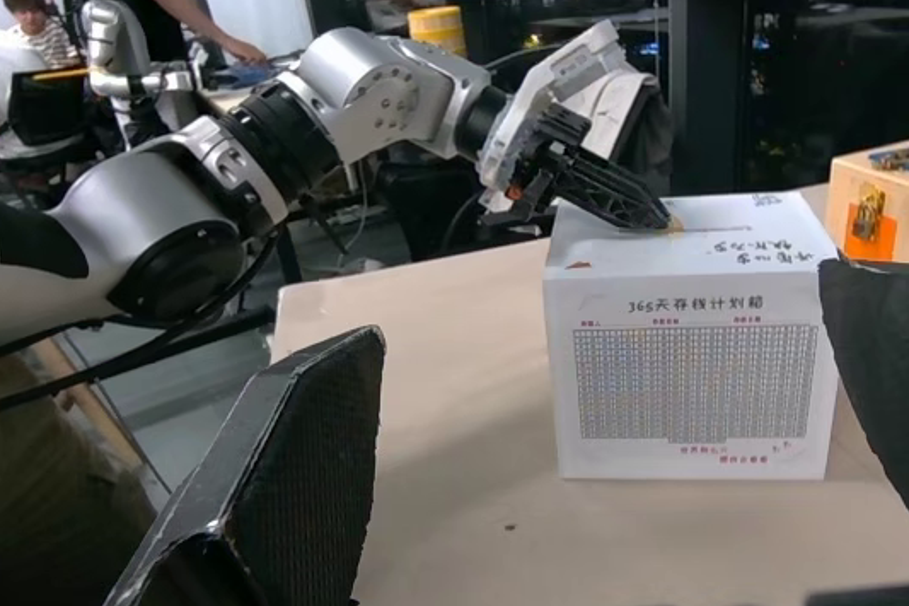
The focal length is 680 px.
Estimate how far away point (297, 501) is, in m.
0.069
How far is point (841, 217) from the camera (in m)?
0.556
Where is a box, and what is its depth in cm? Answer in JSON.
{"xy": [691, 357], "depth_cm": 37.5}
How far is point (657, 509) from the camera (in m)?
0.410
